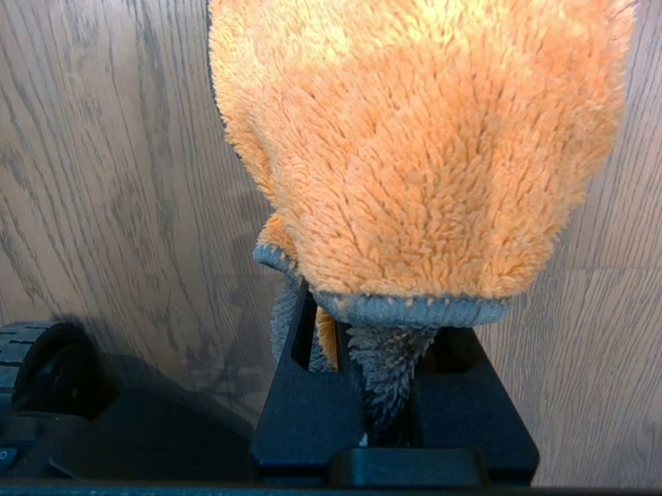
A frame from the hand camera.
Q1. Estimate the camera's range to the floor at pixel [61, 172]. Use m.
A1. 0.443

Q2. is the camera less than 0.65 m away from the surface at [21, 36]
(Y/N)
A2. Y.

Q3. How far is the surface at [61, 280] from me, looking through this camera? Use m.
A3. 0.489

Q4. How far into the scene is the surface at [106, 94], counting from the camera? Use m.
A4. 0.412

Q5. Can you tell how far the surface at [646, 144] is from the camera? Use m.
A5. 0.395

